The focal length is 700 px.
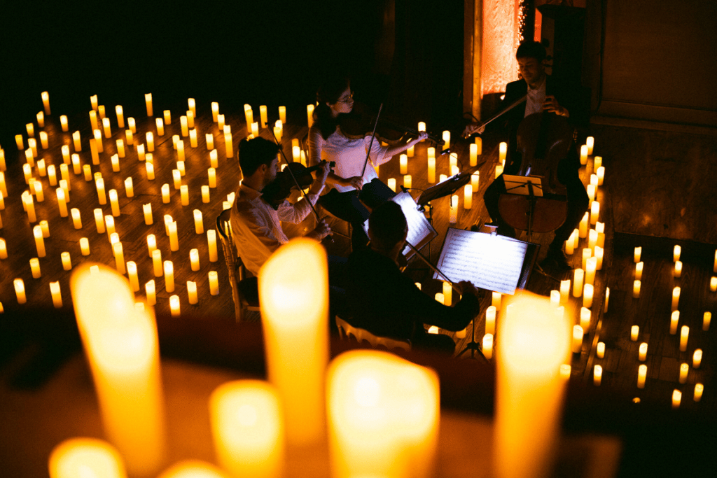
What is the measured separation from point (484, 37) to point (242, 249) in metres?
3.37

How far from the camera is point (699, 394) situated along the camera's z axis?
3539mm

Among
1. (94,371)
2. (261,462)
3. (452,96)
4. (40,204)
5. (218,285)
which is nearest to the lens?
(261,462)

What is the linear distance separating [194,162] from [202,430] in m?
4.61

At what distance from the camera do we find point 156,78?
270 inches

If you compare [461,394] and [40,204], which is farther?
[40,204]

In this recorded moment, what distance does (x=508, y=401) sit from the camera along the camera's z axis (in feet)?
3.41

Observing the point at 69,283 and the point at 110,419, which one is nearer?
the point at 110,419

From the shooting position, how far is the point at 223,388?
48.0 inches

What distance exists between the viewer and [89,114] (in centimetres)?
587

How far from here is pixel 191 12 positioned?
6.72 metres

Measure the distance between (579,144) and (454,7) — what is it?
1.55 meters

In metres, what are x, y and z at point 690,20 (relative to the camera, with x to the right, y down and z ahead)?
(2.55, -1.67, 5.37)

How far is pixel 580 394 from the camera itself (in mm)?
1143

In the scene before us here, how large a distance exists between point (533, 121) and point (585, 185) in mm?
982

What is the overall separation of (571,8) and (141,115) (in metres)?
3.74

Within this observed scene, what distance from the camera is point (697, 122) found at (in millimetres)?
5605

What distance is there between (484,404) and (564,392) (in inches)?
5.2

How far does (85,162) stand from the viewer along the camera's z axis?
5.52m

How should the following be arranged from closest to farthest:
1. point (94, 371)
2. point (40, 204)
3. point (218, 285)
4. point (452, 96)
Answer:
point (94, 371), point (218, 285), point (40, 204), point (452, 96)

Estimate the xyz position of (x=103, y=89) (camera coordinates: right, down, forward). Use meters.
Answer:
(-2.45, -1.43, 6.72)

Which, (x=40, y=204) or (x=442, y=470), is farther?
(x=40, y=204)

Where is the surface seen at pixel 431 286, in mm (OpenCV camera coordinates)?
(426, 277, 4082)
